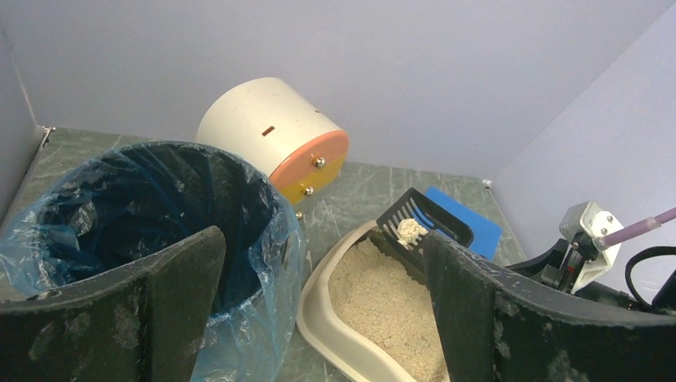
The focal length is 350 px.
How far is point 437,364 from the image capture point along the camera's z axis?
633mm

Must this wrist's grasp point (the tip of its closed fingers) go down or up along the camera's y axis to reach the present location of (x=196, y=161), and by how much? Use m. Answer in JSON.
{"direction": "up", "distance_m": 0.057}

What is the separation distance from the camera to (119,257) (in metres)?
0.456

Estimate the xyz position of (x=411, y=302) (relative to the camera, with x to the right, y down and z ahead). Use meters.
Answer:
(0.152, 0.224, 0.700)

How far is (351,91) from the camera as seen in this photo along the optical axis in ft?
2.471

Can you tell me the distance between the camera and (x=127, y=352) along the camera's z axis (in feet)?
0.264

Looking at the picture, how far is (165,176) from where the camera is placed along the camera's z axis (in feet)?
1.422

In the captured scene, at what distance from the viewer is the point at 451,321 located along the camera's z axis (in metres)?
0.113

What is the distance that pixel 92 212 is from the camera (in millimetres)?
358

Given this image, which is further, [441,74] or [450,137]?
[450,137]

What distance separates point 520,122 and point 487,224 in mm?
288

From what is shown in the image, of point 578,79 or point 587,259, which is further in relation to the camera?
point 578,79

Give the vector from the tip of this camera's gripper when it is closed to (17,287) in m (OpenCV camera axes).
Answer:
(-0.258, 0.061, 0.132)

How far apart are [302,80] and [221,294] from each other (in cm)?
44.5

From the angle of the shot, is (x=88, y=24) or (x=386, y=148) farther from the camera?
(x=386, y=148)

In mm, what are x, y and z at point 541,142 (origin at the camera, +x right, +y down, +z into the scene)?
(575, -141, 960)

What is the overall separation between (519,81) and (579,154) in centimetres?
25.0

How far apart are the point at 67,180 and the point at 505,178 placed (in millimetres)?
1080

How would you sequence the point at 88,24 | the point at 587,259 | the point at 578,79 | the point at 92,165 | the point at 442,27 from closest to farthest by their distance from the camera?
the point at 587,259, the point at 92,165, the point at 88,24, the point at 442,27, the point at 578,79

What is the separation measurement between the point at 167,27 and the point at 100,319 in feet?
2.133

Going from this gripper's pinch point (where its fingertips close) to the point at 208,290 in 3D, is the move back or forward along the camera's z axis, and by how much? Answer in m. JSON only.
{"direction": "back", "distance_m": 0.019}

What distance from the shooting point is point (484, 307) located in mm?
89

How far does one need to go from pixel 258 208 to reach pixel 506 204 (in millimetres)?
877

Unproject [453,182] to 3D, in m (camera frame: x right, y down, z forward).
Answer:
(0.347, -0.031, 1.027)

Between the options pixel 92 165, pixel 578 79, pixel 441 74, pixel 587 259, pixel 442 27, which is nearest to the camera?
pixel 587 259

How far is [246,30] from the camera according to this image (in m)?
0.615

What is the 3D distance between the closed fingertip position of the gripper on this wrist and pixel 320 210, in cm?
64.0
